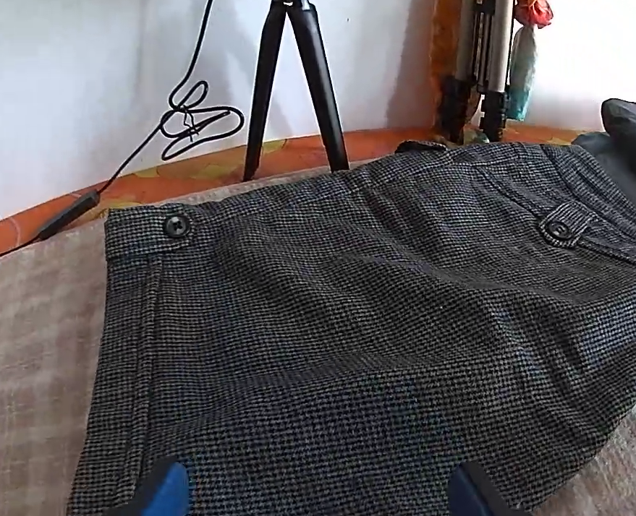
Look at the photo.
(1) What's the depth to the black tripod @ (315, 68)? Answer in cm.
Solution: 32.5 centimetres
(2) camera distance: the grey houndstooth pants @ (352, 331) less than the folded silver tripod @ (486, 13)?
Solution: yes
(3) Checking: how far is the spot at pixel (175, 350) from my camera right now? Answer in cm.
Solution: 22.7 centimetres
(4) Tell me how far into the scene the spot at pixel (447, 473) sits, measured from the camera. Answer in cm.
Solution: 16.3 centimetres
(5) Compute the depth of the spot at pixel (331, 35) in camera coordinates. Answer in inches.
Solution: 16.0 inches
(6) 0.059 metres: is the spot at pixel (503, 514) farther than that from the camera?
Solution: yes
